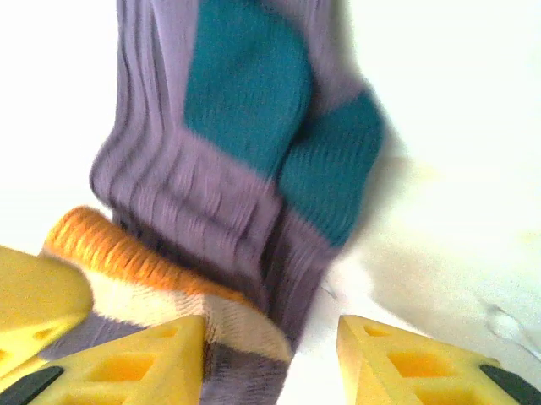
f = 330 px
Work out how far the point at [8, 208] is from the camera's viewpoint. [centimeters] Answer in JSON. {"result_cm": 28.9}
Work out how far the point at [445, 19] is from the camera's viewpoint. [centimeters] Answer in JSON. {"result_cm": 7.2}
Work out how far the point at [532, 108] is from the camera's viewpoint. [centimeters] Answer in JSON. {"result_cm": 6.8}
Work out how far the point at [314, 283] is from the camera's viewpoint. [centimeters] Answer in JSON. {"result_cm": 11.0}
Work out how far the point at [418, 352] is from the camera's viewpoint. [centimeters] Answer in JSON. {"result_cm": 7.0}
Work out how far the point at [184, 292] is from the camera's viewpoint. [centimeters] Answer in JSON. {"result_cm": 9.7}
